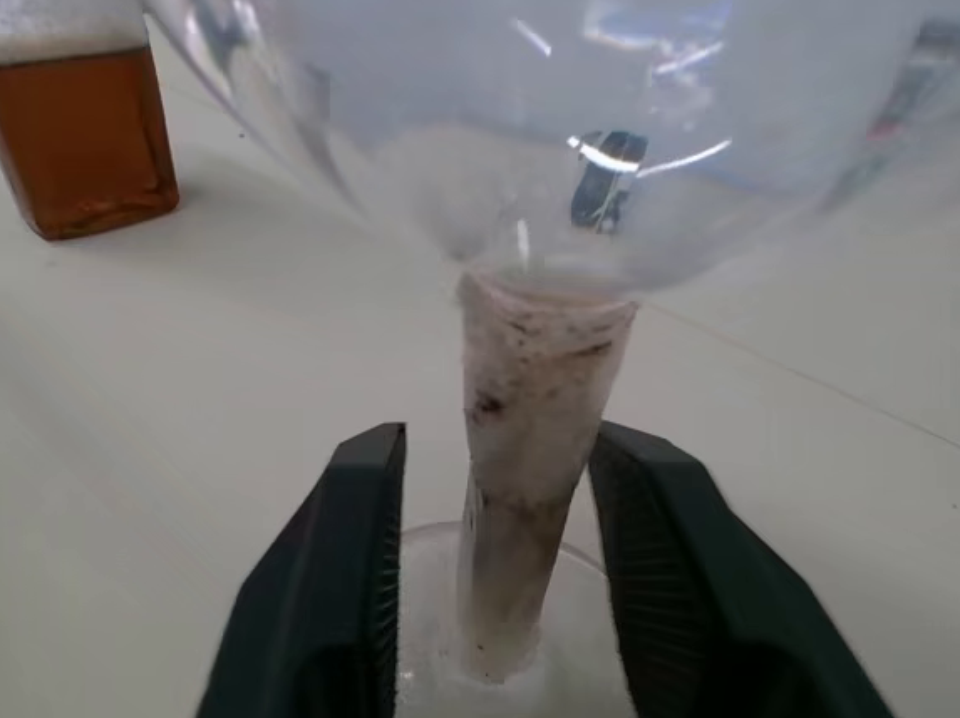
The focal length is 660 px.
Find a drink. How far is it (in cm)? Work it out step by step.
Location: (74, 123)
Opposite edges: (58, 57), (93, 233)
Size in the image = sqrt((93 - 58)^2 + (233 - 57)^2) = 179 px
Actual size: about 6.4 cm
Depth = focal length * actual size / size in the image = 660 * 6.4 / 179 = 23.6 cm
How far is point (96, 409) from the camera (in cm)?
18.5
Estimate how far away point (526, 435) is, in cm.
7.3
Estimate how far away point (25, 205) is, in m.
0.25
